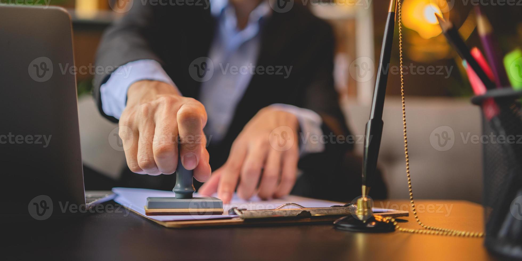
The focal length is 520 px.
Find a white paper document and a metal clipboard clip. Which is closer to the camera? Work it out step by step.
White paper document: pixel (252, 204), depth ≈ 50.7 cm
Metal clipboard clip: pixel (293, 211), depth ≈ 42.6 cm
Depths: 42.6 < 50.7
Answer: metal clipboard clip
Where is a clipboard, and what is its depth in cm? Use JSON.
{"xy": [274, 217], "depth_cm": 42.1}
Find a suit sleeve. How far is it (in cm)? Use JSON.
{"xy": [128, 44], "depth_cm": 66.9}
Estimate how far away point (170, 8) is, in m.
0.915
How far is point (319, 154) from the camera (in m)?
0.720
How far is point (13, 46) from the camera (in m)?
0.423
